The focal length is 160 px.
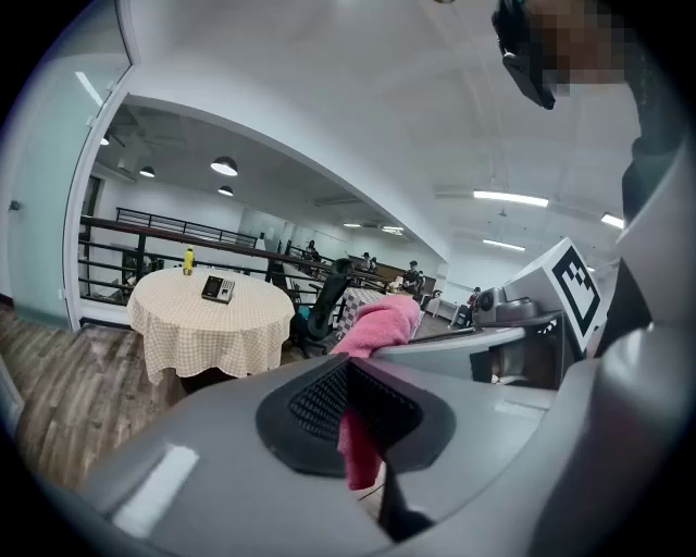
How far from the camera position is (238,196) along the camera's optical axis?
538.7 centimetres

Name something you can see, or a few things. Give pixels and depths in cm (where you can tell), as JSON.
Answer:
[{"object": "pink cloth", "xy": [381, 323]}, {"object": "round checked table", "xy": [206, 327], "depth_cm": 56.1}]

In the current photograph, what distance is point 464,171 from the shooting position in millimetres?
2850

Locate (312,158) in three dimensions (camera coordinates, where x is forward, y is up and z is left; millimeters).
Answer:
(1754, 1468, 443)

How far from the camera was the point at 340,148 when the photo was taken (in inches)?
79.26

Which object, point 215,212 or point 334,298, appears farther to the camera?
point 215,212

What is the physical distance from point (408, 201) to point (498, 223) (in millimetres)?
3484

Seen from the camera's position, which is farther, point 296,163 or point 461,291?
point 461,291

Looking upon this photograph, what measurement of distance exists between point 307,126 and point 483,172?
3.58m

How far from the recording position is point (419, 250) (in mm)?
6331

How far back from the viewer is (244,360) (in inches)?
27.39

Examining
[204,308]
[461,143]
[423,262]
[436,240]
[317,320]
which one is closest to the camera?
[204,308]

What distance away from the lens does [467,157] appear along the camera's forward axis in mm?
2444

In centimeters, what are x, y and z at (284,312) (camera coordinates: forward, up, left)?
(99.8, -23.0, 40.9)

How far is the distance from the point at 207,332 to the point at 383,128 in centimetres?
364.2

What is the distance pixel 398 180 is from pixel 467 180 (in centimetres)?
182.7

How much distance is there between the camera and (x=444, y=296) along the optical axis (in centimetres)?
596.0

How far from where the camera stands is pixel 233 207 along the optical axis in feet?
18.91
